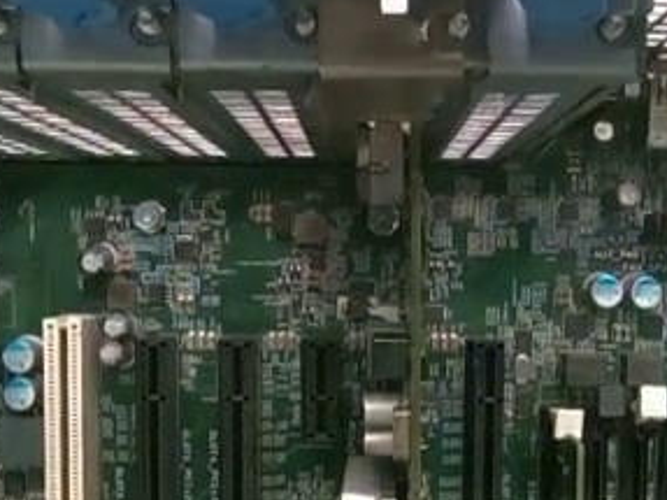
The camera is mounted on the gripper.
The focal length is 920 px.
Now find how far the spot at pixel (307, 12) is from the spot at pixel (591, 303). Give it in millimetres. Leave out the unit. 133
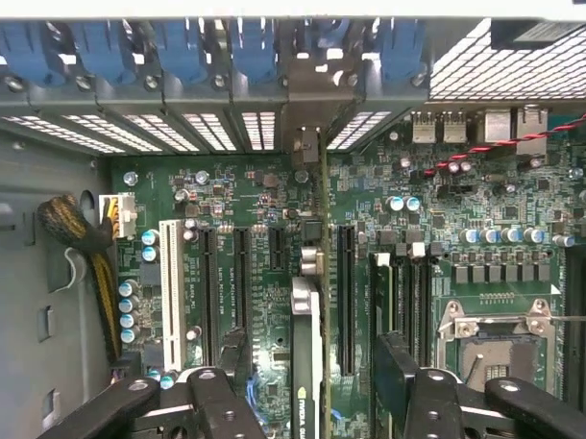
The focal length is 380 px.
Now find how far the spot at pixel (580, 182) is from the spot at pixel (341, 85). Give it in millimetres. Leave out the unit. 204
